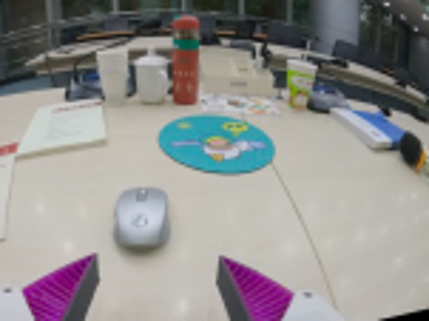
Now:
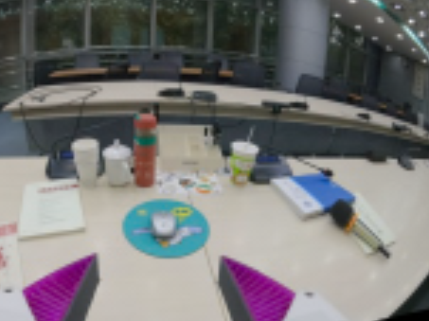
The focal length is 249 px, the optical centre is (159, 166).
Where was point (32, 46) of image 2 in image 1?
[58, 16]
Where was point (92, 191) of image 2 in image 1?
[119, 109]
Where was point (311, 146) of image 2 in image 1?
hidden
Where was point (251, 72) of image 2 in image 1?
[286, 34]
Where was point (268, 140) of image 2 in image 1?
hidden
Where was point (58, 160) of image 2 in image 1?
[80, 83]
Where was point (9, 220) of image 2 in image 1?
[10, 141]
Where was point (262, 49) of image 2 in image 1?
[295, 18]
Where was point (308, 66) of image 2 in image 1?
[342, 33]
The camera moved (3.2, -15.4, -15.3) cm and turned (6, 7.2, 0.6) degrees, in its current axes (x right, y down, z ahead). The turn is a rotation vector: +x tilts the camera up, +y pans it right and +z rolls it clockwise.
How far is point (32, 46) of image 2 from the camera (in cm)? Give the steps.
Same point in image 1: (58, 16)
Lens distortion: too large to triangulate
Depth ≈ 440.9 cm
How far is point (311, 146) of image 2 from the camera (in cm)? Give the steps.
Same point in image 1: hidden, so can't triangulate
Depth ≈ 237.9 cm
